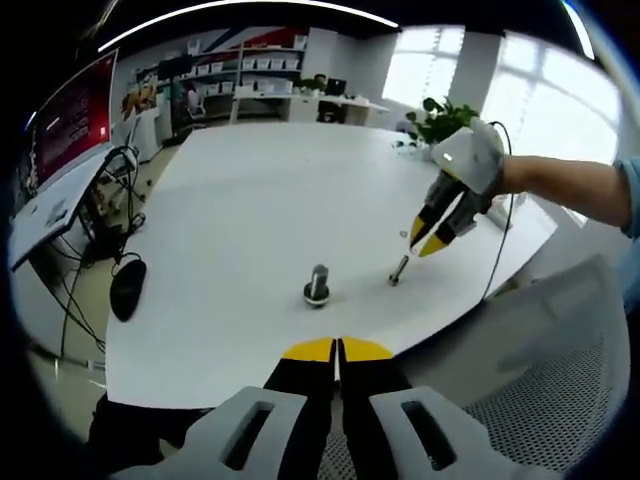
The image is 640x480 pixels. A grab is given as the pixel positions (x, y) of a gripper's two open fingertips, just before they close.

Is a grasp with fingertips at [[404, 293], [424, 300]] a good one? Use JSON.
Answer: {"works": false, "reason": "misses"}

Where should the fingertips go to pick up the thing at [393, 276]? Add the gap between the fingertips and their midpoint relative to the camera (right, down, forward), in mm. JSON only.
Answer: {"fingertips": [[380, 267], [412, 278]], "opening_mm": 59, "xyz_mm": [110, 50, 347]}

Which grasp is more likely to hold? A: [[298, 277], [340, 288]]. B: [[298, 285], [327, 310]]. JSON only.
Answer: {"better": "A", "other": "slips"}

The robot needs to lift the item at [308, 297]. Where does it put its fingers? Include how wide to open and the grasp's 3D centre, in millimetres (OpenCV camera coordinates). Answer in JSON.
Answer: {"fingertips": [[297, 281], [339, 289]], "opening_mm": 56, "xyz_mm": [-18, 55, 274]}

